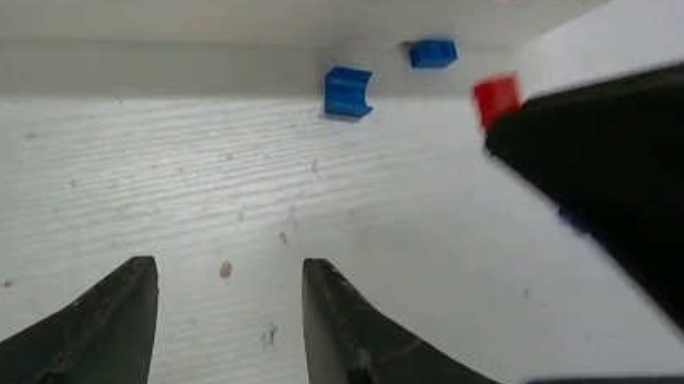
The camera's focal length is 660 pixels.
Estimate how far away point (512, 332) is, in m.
0.256
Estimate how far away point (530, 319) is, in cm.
26.0
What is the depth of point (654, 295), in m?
0.142
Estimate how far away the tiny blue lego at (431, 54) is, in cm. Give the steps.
Physical size: about 1.9 cm
Edges: (409, 54), (456, 54)
Size in pixels = 456 - 409 = 47 px
Depth = focal length * physical size / size in pixels = 660 * 1.9 / 47 = 26.7 cm
